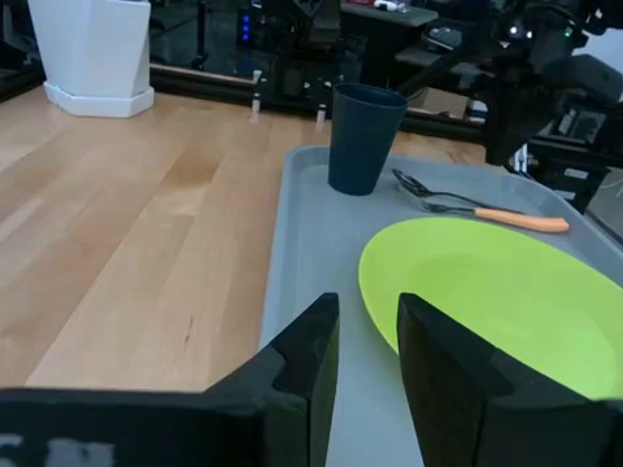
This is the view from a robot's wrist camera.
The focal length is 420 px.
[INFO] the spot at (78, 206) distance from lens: 38.0 cm.
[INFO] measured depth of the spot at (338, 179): 48.3 cm.
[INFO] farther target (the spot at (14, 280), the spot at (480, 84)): The spot at (480, 84).
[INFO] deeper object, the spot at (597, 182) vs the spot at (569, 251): The spot at (597, 182).
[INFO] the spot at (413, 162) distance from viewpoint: 56.1 cm.
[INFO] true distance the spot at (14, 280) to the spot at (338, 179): 31.6 cm.
